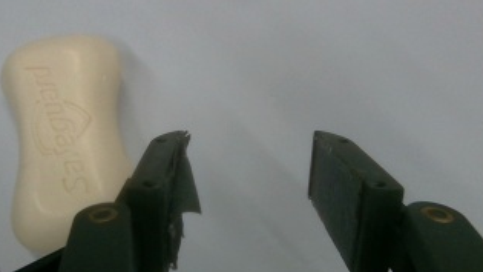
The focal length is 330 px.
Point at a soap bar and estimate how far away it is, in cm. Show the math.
Pixel: (60, 74)
Edges: (20, 147), (120, 139)
Apparent span = sqrt((120 - 20)^2 + (147 - 139)^2) = 100 px
Physical span ≈ 3.7 cm
Distance = focal length * physical span / apparent span = 330 * 3.7 / 100 = 12.2 cm
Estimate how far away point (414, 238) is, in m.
0.063
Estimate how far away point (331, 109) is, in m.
0.170
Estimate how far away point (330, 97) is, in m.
0.171
